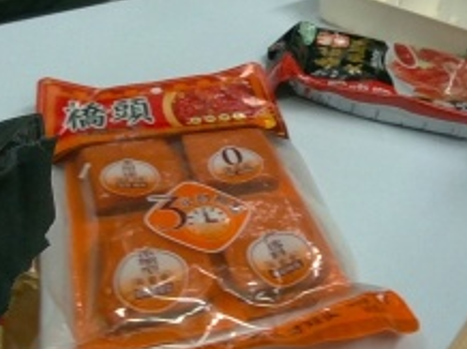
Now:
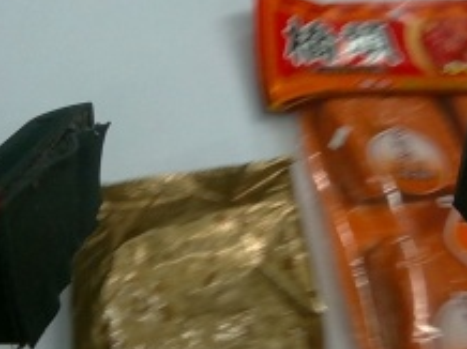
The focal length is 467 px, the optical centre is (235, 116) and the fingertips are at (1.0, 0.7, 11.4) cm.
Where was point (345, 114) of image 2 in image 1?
[91, 155]
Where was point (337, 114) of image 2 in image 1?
[85, 157]
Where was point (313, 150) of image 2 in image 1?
[70, 185]
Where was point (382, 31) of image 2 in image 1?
[144, 102]
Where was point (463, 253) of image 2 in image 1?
[157, 227]
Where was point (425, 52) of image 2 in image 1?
[175, 112]
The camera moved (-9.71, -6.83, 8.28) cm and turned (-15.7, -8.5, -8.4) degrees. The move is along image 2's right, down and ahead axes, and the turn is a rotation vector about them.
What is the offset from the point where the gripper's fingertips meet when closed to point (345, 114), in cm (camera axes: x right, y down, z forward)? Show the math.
In image 1: (91, 155)
Lens distortion: small
Without the rotation = (91, 155) rotated by (15.7, 8.5, 8.4) degrees = (167, 11)
Parallax in x = 167 - 345 = -178 px
Pixels from centre = 167 - 235 = -68 px
Depth = (focal length * move right - pixels from centre * move ahead) / parallax = (467 * (-9.71) - (-68) * 8.28) / (-178) = (-4534.57 - (-563.04)) / (-178) = -3971.53 / (-178) = 22.3 cm
Right of the camera = (x - centre x) * depth / focal length = (345 - 235) * 22.3 / 467 = 5.3 cm
Down from the camera = (y - centre y) * depth / focal length = (114 - 116) * 22.3 / 467 = -0.1 cm
From the fingertips = (right, down, depth) - fingertips = (5.3, -0.1, 22.3) - (1.0, 0.7, 11.4) = (4.3, -0.8, 10.9) cm
Between the fingers? no
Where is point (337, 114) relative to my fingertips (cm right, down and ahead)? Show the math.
In image 1: (85, 157)
Lens distortion: small
Without the rotation = (85, 157) rotated by (15.7, 8.5, 8.4) degrees = (162, 12)
Parallax in x = 162 - 337 = -175 px
Pixels from centre = 162 - 235 = -73 px
Depth = (focal length * move right - pixels from centre * move ahead) / parallax = (467 * (-9.71) - (-73) * 8.28) / (-175) = (-4534.57 - (-604.44)) / (-175) = -3930.13 / (-175) = 22.5 cm
Right of the camera = (x - centre x) * depth / focal length = (337 - 235) * 22.5 / 467 = 4.9 cm
Down from the camera = (y - centre y) * depth / focal length = (114 - 116) * 22.5 / 467 = -0.1 cm
From the fingertips = (right, down, depth) - fingertips = (4.9, -0.1, 22.5) - (1.0, 0.7, 11.4) = (3.9, -0.8, 11.1) cm
Between the fingers? no
